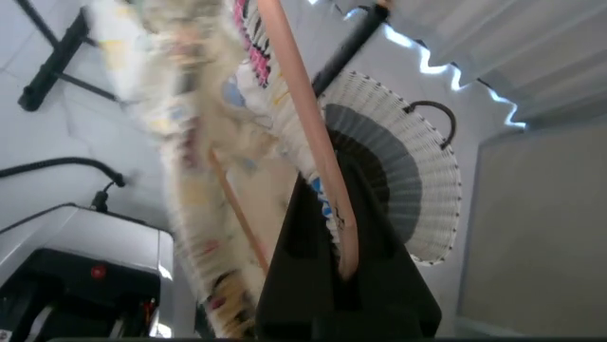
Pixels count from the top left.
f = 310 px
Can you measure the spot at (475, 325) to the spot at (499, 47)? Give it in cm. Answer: Somewhere around 110.4 centimeters.
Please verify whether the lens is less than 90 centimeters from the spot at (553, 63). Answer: nope
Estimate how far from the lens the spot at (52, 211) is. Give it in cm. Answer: 68.3 centimeters or so.
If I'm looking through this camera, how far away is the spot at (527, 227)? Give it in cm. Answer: Maybe 113.7 centimeters.
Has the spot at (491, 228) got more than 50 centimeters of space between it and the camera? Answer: yep
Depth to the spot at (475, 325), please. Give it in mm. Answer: It's about 1164 millimeters away.
